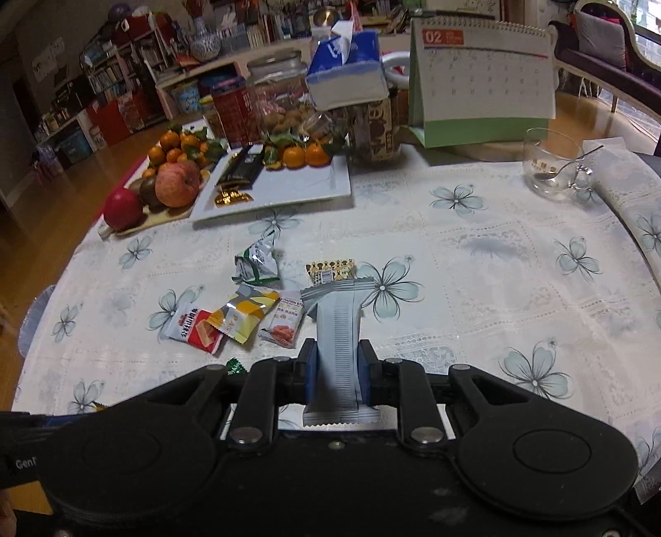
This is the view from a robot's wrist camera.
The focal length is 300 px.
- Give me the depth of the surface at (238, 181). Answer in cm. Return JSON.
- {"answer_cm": 48.4}
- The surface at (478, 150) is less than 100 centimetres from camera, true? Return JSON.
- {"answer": true}
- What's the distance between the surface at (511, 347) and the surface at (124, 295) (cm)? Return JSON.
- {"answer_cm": 50.1}
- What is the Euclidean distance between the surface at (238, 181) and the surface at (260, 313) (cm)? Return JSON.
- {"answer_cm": 27.1}
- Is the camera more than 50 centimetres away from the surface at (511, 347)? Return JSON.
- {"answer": false}
